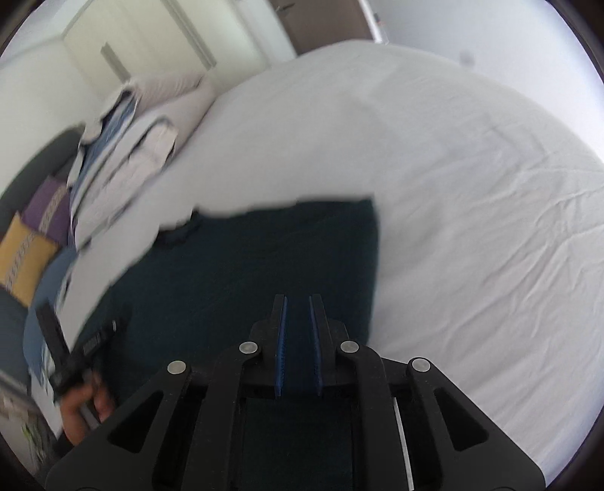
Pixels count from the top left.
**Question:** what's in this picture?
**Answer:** A wrist-camera view of black gripper jaws over a dark garment laid on a white sheet, with a hand holding a black device at the left, and cushions and folded bedding behind.

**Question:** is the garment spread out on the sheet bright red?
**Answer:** No, it's a very dark blue-green, close to black.

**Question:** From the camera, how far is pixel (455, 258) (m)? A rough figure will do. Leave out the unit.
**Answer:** 0.14

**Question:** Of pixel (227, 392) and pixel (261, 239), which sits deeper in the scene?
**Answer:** pixel (261, 239)

